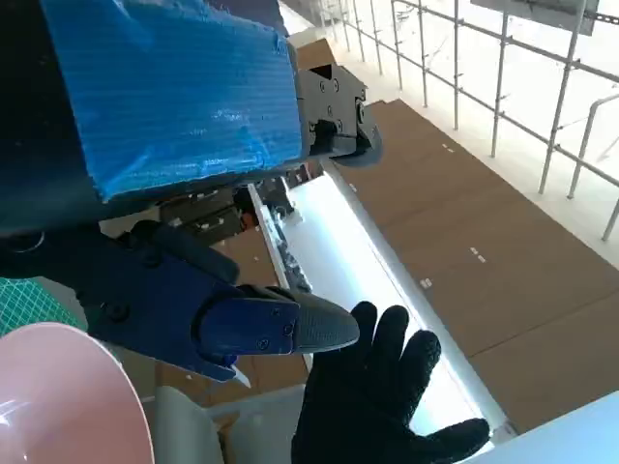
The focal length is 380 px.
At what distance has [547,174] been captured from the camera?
2.56 m

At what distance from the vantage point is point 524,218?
2127 mm

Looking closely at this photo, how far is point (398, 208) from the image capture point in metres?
2.48

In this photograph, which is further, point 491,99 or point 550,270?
point 491,99

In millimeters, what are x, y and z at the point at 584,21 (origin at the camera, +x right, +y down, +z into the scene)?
(1644, -1267, 2239)

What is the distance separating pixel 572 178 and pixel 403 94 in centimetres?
187.5

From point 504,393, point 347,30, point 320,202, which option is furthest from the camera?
point 347,30

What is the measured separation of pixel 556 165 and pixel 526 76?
685 millimetres

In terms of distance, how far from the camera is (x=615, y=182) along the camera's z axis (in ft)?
7.38

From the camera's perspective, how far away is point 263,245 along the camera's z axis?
263.1 centimetres

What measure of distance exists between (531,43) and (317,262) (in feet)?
6.94

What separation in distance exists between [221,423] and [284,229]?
1.68 meters

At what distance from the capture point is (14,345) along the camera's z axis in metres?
0.26

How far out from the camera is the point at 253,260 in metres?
2.55

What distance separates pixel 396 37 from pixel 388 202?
221.0 centimetres

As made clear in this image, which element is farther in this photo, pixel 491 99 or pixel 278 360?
pixel 491 99

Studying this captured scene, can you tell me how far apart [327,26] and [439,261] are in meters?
3.84

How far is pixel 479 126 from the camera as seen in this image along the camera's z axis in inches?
125.42

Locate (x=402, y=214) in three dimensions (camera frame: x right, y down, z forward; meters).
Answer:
(0.608, -0.131, 2.440)

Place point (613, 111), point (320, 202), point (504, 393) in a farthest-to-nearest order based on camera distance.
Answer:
1. point (320, 202)
2. point (613, 111)
3. point (504, 393)

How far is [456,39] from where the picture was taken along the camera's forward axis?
3138 mm

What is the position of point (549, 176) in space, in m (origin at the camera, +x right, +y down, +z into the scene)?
(1.652, -0.397, 2.571)

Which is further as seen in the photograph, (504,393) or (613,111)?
(613,111)
